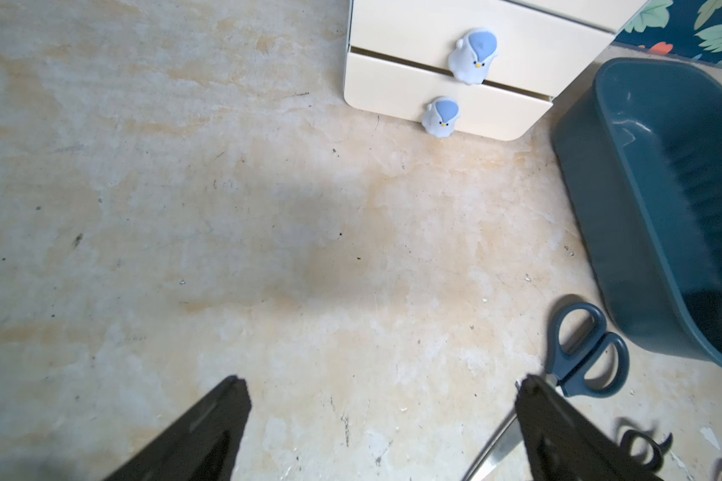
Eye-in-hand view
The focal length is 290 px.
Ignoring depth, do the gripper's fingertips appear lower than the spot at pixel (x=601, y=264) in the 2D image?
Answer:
Yes.
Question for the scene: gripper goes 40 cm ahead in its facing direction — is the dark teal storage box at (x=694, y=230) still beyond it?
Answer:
No.
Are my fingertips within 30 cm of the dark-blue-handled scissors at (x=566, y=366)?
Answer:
Yes.
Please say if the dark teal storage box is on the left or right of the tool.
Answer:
To bring the tool in line with the dark teal storage box, nudge it right.
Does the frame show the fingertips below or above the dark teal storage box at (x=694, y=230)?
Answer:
In the frame, the fingertips are below the dark teal storage box at (x=694, y=230).
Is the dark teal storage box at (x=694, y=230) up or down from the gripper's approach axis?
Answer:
For pointing at the dark teal storage box at (x=694, y=230), the required vertical shift in the end effector's frame is down.
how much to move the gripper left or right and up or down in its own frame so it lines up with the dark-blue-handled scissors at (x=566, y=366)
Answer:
The sideways and vertical offset from the gripper's axis to the dark-blue-handled scissors at (x=566, y=366) is 13.6 cm to the right and 9.8 cm down.
